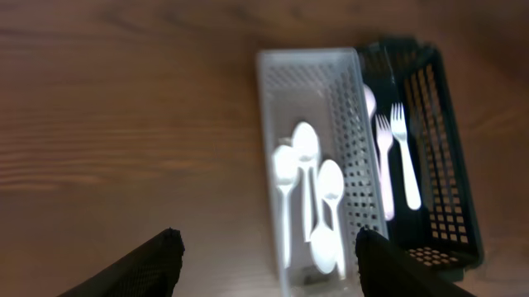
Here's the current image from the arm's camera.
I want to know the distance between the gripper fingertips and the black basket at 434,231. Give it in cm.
38.1 centimetres.
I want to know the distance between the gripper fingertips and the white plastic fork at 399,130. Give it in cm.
38.2 centimetres.
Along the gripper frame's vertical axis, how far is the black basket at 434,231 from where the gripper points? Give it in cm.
20.0 centimetres down.
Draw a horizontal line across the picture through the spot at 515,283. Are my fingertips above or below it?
Above.
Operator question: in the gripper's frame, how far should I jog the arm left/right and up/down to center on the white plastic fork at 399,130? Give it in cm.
20.5 centimetres to the right / 8.4 centimetres down.
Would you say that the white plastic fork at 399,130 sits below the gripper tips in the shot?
No.
